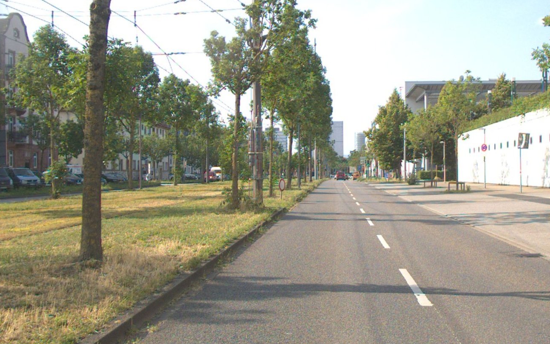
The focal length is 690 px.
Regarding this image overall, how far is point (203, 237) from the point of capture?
13553 millimetres

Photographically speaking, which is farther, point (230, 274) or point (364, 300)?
point (230, 274)

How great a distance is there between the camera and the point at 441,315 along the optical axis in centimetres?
717

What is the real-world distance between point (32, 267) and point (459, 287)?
548 cm

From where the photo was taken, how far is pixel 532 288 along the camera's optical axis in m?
8.82

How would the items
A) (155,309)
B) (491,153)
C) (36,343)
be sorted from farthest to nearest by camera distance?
(491,153), (155,309), (36,343)

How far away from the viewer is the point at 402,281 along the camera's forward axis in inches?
369

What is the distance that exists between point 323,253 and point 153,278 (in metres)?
4.71

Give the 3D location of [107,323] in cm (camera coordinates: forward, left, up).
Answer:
(626, 148, -129)

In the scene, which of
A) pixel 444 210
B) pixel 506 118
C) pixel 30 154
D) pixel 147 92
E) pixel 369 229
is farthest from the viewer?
pixel 30 154

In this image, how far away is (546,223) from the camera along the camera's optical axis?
60.5 feet

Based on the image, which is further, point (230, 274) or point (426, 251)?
point (426, 251)

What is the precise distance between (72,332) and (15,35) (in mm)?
78144

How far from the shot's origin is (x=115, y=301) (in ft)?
23.0

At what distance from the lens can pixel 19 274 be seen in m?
8.68

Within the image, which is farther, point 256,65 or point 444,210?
point 444,210

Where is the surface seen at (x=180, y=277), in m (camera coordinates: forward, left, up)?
(8.82, 1.19, -1.28)

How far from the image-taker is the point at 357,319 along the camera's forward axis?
6.98 meters

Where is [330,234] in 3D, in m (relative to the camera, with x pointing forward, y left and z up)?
(16.18, -1.32, -1.40)

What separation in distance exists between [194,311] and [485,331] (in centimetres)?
306

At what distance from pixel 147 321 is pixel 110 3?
432cm

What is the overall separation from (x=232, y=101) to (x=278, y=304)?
14.8 meters

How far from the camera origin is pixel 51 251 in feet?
36.6
